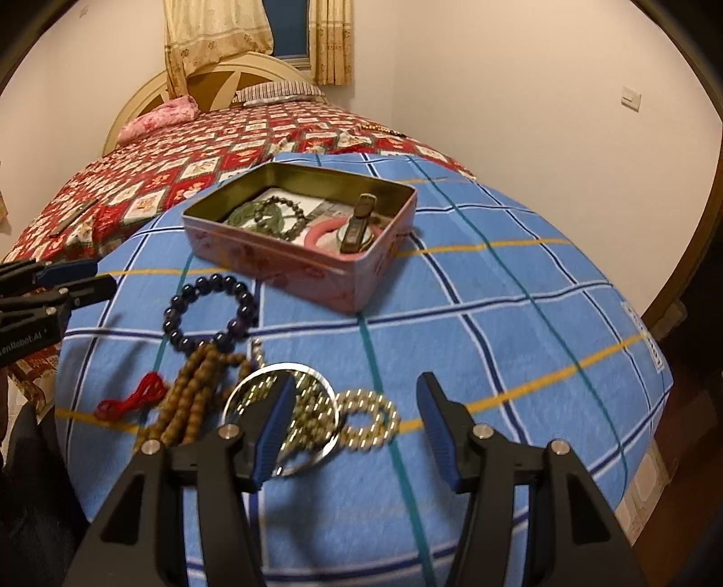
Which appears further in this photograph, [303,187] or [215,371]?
[303,187]

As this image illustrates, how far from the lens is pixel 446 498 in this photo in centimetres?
10.8

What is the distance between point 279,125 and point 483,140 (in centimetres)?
112.1

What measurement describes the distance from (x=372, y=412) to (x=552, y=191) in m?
1.327

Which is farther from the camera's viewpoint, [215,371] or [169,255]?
[169,255]

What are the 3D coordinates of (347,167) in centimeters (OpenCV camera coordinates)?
(-0.7, -21.4, 38.3)

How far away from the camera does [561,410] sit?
136mm

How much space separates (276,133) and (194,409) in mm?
781

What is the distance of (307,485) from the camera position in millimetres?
117

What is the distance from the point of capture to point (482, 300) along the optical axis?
0.210 m

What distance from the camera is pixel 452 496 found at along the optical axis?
10.9 cm

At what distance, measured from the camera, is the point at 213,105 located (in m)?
1.494

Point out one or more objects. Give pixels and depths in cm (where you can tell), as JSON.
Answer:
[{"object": "brown wooden bead string", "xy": [194, 393]}, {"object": "red tassel", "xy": [133, 400], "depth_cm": 12.4}, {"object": "cloth", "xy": [497, 316], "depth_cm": 19.7}, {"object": "gold bead bracelet", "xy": [366, 420]}, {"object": "dark purple bead bracelet", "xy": [210, 312]}, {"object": "open pink tin box", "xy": [312, 271], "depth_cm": 18.6}]

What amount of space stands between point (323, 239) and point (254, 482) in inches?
9.18

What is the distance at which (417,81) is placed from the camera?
151.2cm

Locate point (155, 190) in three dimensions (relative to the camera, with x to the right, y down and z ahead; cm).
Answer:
(-37.8, -22.5, 39.6)

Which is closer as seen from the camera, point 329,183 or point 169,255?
point 169,255

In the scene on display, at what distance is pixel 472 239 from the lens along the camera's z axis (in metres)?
0.269
